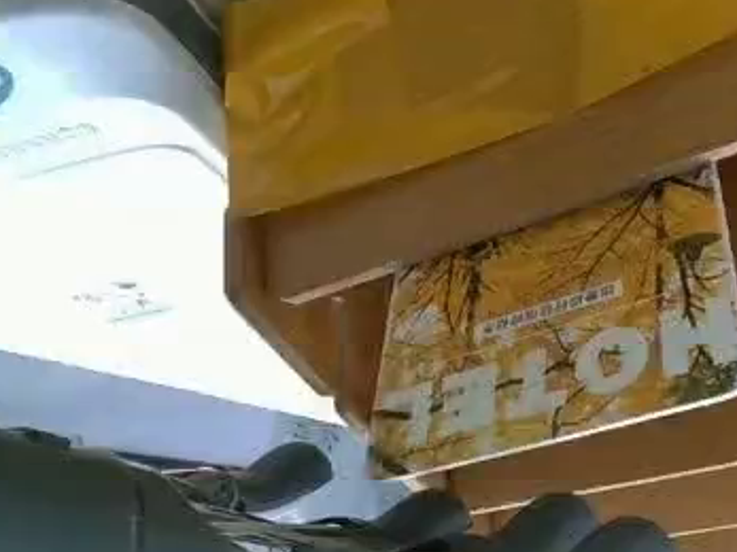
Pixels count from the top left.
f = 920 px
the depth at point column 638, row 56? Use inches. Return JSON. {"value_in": 5}
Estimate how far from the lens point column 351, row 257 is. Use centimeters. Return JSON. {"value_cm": 16}
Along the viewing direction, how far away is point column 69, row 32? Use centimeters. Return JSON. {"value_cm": 16}
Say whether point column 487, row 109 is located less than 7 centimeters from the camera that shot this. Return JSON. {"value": false}
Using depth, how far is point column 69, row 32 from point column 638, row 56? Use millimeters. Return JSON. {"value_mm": 97}
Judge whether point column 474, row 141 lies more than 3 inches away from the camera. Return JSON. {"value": true}
